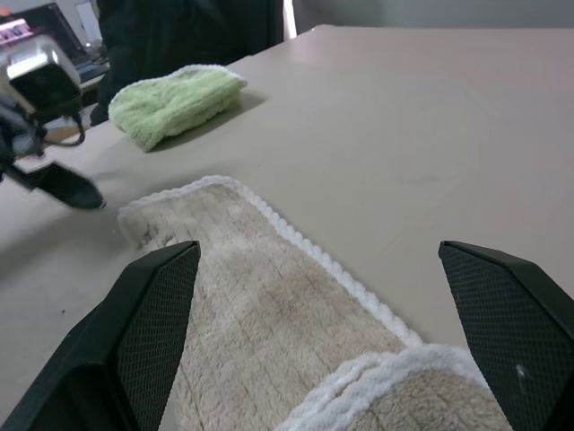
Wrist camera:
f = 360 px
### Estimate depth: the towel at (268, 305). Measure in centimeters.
19.1

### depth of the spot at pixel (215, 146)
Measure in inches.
15.3

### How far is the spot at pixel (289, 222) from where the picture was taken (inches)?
9.8

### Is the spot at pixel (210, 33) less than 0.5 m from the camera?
no

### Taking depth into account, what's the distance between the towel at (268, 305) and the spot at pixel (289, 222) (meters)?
0.074

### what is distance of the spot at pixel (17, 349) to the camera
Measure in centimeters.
21.6

